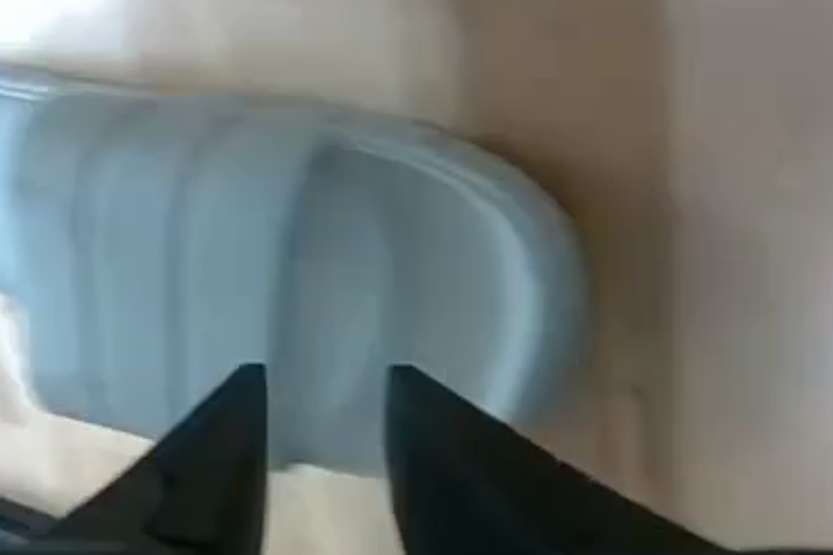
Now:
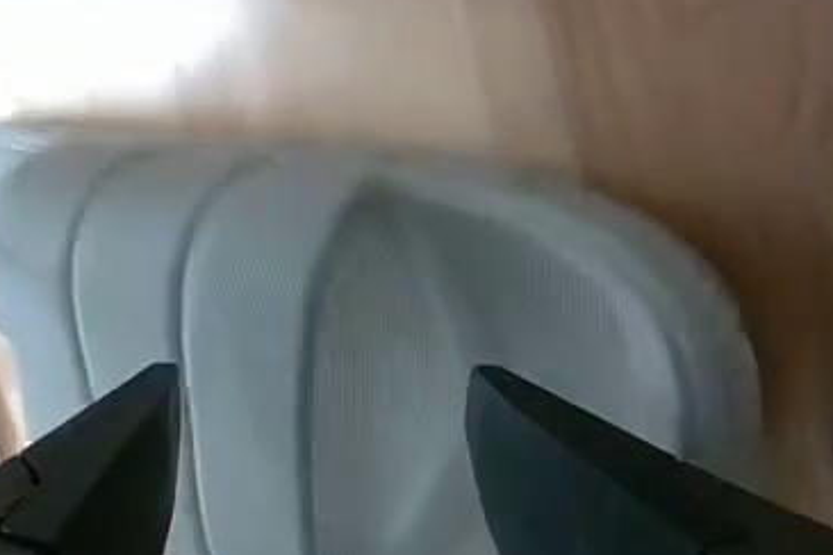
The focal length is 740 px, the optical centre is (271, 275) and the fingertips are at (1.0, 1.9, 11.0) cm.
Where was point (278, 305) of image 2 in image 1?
[262, 229]
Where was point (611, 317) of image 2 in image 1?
[498, 254]
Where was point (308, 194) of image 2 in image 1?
[283, 145]
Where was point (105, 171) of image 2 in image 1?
[115, 120]
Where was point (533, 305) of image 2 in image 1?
[445, 240]
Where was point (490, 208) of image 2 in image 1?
[416, 161]
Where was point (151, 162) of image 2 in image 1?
[153, 113]
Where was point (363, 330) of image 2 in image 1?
[318, 247]
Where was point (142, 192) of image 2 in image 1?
[148, 138]
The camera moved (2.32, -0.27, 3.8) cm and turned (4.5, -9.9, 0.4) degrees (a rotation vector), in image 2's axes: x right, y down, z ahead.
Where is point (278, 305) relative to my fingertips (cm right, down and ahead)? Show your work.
Match in image 1: (262, 229)
Lens distortion: small
With the camera's turn undone = (262, 229) rotated by (-4.5, 9.9, -0.4) degrees = (391, 287)
Parallax in x = 391 - 278 = 113 px
Pixels from centre = 391 - 271 = 120 px
Depth = (focal length · move right - pixels from centre · move ahead) / parallax = (740 · 2.32 - 120 · 3.8) / 113 = (1716.8 - 456) / 113 = 1260.8 / 113 = 11.2 cm
Right of the camera = (x - centre x) · depth / focal length = (278 - 271) · 11.2 / 740 = 0.1 cm
Down from the camera = (y - centre y) · depth / focal length = (305 - 275) · 11.2 / 740 = 0.5 cm
From the fingertips = (right, down, depth) - fingertips = (0.1, 0.5, 11.2) - (1.0, 1.9, 11.0) = (-0.9, -1.4, 0.2) cm
Between the fingers? maybe
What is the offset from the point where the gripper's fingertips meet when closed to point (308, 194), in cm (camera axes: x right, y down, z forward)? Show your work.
Match in image 1: (283, 145)
Lens distortion: small
With the camera's turn undone = (283, 145) rotated by (-4.5, 9.9, -0.4) degrees = (411, 202)
Parallax in x = 411 - 308 = 103 px
Pixels from centre = 411 - 271 = 140 px
Depth = (focal length · move right - pixels from centre · move ahead) / parallax = (740 · 2.32 - 140 · 3.8) / 103 = (1716.8 - 532) / 103 = 1184.8 / 103 = 11.5 cm
Right of the camera = (x - centre x) · depth / focal length = (308 - 271) · 11.5 / 740 = 0.6 cm
Down from the camera = (y - centre y) · depth / focal length = (194 - 275) · 11.5 / 740 = -1.3 cm
From the fingertips = (right, down, depth) - fingertips = (0.6, -1.3, 11.5) - (1.0, 1.9, 11.0) = (-0.4, -3.2, 0.5) cm
Between the fingers? no
